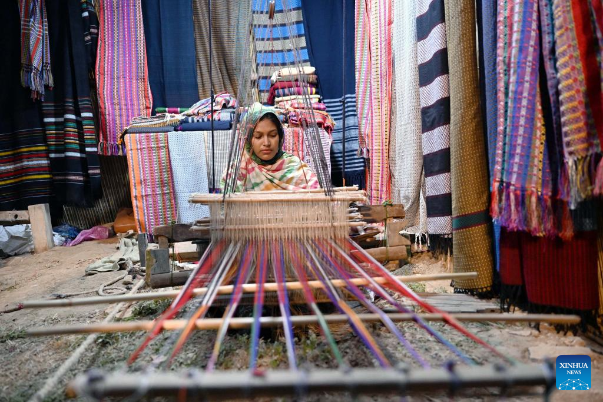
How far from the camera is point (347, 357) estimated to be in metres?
1.33

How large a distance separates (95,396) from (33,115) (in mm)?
4252

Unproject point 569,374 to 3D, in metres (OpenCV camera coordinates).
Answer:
(0.98, 0.63, 1.22)

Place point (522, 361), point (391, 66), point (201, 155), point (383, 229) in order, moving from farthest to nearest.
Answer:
point (201, 155)
point (391, 66)
point (383, 229)
point (522, 361)

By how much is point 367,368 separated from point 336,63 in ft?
11.3

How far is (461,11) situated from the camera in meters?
1.84

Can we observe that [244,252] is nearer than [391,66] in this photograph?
Yes

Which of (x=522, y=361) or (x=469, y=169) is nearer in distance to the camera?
(x=522, y=361)

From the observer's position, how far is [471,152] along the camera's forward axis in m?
1.85

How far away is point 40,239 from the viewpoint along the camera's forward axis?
140 inches

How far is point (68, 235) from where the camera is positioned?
405 cm

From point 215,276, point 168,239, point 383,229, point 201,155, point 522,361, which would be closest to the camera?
point 215,276

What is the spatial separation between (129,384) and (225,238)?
903mm

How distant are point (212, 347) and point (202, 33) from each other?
12.2 feet

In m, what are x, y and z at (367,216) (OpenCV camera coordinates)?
(0.37, 0.09, 1.86)

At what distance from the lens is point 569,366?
1239mm

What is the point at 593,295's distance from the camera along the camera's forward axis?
4.72 feet

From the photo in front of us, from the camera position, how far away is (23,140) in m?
3.67

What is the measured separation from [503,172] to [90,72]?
4347 millimetres

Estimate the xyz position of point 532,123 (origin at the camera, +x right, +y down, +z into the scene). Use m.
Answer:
(1.03, -0.35, 1.48)

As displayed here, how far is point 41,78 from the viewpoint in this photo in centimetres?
357

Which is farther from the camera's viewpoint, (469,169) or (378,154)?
(378,154)

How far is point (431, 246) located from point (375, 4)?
227 cm
